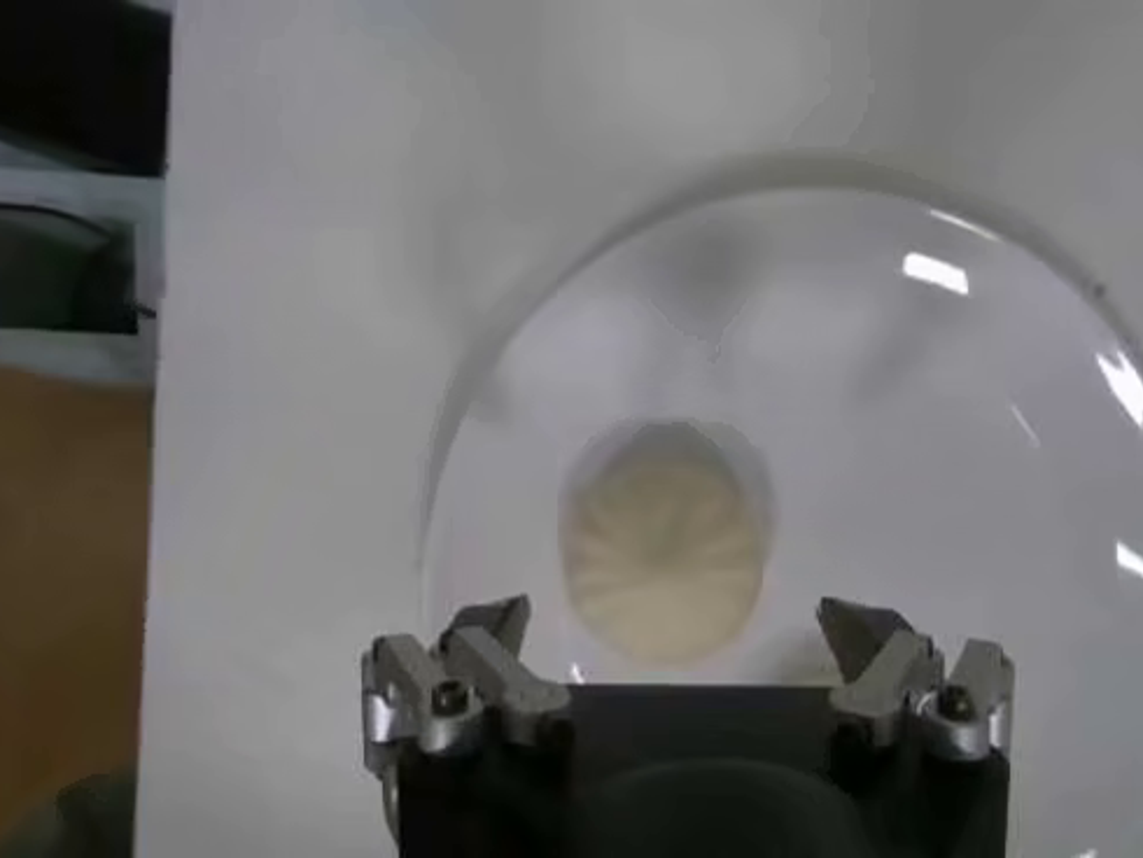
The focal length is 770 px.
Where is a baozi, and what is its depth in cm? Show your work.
Pixel: (668, 530)
Edges: (600, 462), (728, 640)
Span in the image = √((728 − 600)² + (640 − 462)²) = 219 px
Actual span ≈ 9.3 cm
Distance from the camera = focal length × actual span ÷ span in the image = 770 × 9.3 ÷ 219 = 32.7 cm
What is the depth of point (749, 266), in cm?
30.7
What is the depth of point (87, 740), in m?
0.998
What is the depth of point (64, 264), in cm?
80.8
